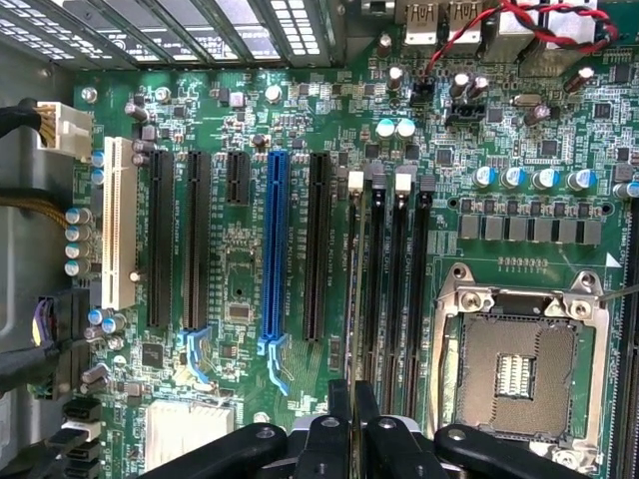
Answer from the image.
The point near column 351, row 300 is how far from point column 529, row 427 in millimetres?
Approx. 102 millimetres
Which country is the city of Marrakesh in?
Morocco
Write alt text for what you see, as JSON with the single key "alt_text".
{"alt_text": "Black gripper fingers reaching over a green computer motherboard with expansion slots, memory slots and an empty processor socket"}
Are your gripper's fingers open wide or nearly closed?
Nearly closed
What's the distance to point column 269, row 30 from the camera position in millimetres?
Approx. 157 millimetres
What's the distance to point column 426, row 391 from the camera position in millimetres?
Approx. 190 millimetres
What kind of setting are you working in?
You are working inside an open computer case.
